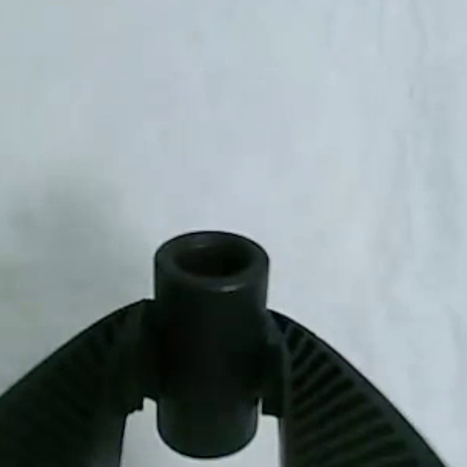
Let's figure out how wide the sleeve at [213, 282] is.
2.2 cm
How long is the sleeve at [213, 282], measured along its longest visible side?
4.3 cm
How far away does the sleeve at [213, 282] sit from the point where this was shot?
11.4 cm
